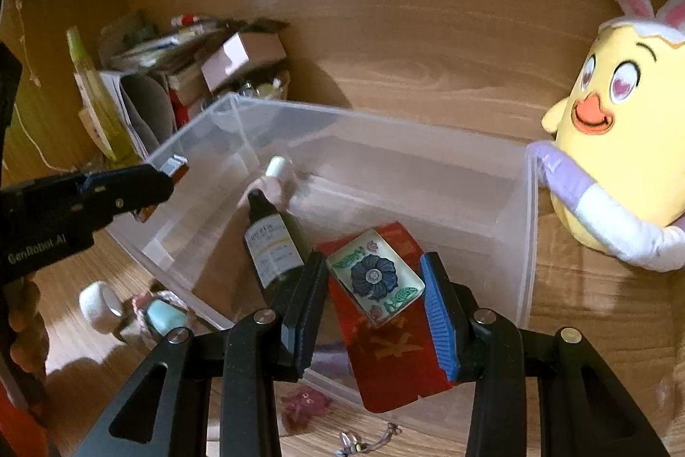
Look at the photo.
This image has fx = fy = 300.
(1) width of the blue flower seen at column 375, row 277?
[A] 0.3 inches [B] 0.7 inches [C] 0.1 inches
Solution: B
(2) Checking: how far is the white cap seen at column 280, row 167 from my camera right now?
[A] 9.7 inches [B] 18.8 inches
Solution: A
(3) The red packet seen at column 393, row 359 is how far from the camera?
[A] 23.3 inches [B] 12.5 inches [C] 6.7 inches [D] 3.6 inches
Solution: D
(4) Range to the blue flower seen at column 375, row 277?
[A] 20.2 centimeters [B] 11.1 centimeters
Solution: B
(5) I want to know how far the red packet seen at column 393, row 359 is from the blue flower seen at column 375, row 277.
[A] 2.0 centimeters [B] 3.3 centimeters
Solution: B
